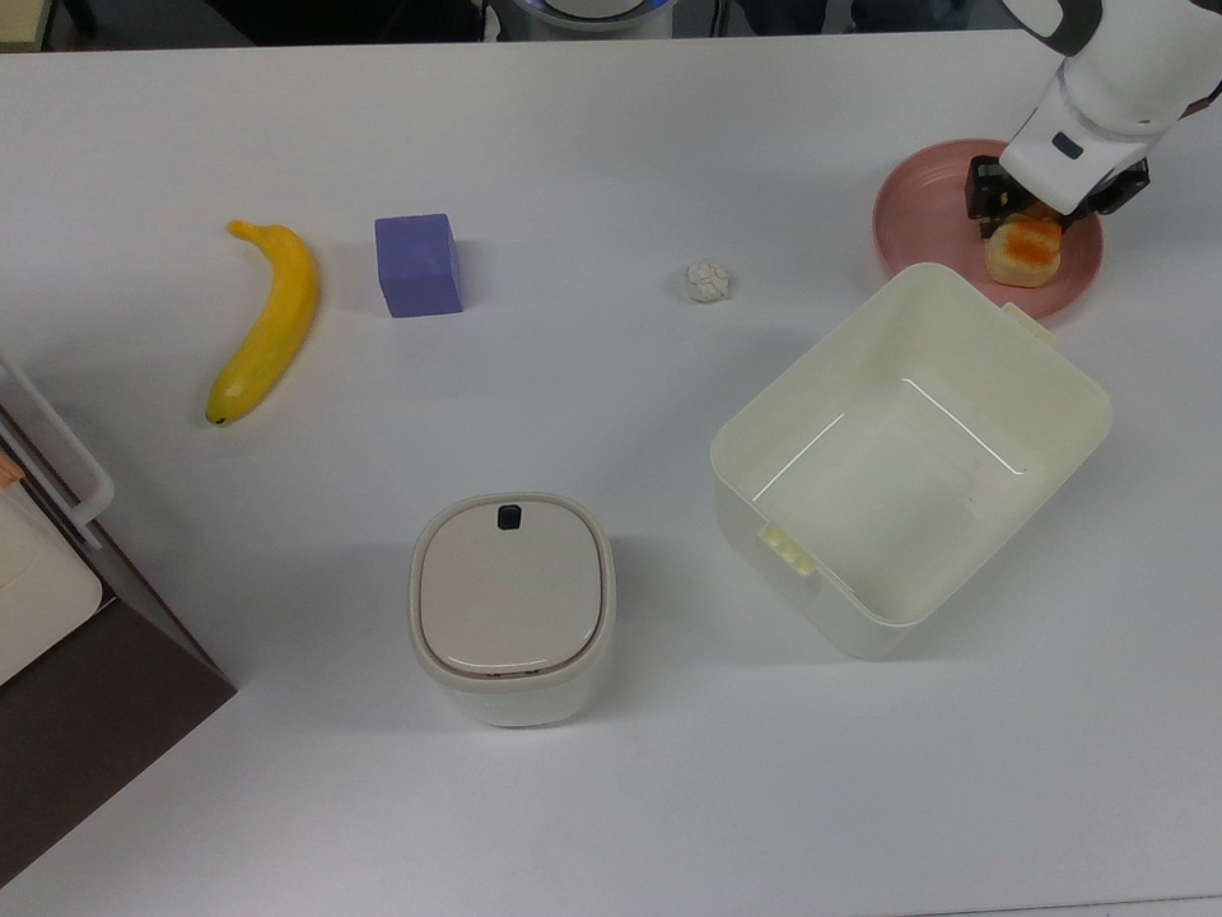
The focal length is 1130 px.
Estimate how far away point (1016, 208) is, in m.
0.928
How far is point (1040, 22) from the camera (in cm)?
73.5
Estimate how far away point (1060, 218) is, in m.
0.991
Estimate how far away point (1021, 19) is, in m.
0.749
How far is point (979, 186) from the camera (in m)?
0.897
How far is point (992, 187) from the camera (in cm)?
90.1
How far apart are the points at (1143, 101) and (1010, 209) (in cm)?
19.8
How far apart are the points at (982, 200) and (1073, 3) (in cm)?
22.8
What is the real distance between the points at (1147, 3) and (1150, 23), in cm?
1.2
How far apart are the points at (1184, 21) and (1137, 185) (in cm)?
25.8
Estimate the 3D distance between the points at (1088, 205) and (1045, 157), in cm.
16.4
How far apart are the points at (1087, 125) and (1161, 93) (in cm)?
6.2
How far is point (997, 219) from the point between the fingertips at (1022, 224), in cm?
4.9
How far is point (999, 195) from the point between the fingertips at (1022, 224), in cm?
5.8
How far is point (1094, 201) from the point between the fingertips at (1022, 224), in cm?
6.7
